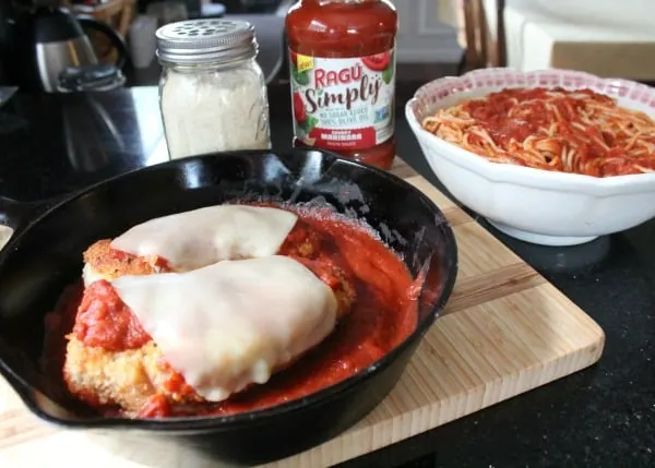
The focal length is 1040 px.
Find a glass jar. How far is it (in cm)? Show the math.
Position in the image: (212, 87)
Edges: (198, 20), (224, 151)
Span in pixels = sqrt((224 - 198)^2 + (151 - 20)^2) = 134 px
Actual span ≈ 9.7 cm
Distance = focal length * actual span / span in pixels = 1040 * 9.7 / 134 = 75.3 cm
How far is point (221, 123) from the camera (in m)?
0.761
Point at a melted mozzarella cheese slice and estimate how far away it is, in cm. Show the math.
Position in the image: (233, 319)
Edges: (141, 323), (335, 314)
Span in pixels = sqrt((335 - 141)^2 + (323 - 314)^2) = 194 px
Actual span ≈ 10.7 cm
Distance = focal length * actual span / span in pixels = 1040 * 10.7 / 194 = 57.4 cm
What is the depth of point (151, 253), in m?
0.642
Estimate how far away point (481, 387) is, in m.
0.603
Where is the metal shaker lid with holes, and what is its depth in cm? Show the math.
Position in the image: (205, 42)
Edges: (157, 43), (255, 39)
Span in pixels = sqrt((255 - 157)^2 + (43 - 39)^2) = 98 px
Actual span ≈ 6.9 cm
Distance = focal length * actual span / span in pixels = 1040 * 6.9 / 98 = 73.2 cm
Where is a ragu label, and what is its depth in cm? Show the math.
Position in the image: (343, 100)
Edges: (292, 100), (393, 100)
Span in pixels = 393 - 292 = 101 px
Actual span ≈ 7.6 cm
Distance = focal length * actual span / span in pixels = 1040 * 7.6 / 101 = 78.3 cm
